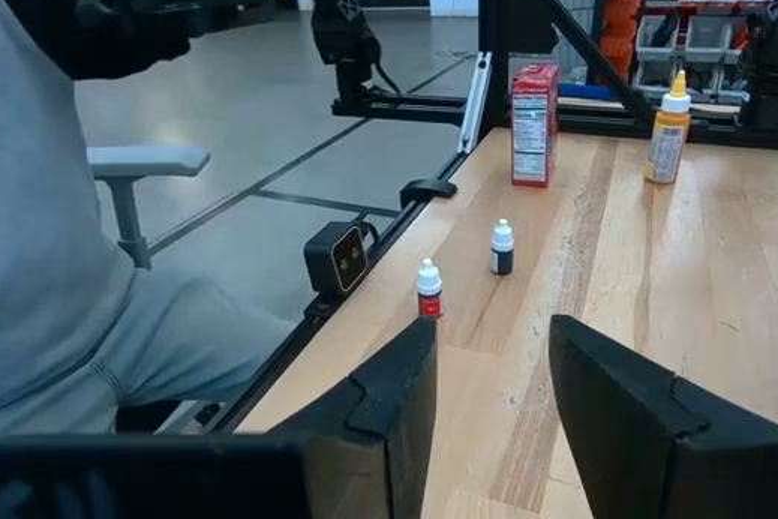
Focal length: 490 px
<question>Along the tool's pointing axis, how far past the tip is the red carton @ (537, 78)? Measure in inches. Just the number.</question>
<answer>17.2</answer>
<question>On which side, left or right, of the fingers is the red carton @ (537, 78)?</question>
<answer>right</answer>
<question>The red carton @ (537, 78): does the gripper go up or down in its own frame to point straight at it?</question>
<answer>up</answer>
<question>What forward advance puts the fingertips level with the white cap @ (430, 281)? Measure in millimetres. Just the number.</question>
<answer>231</answer>
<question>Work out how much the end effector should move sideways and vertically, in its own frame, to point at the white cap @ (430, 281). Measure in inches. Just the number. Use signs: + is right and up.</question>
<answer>[-0.8, -3.5]</answer>
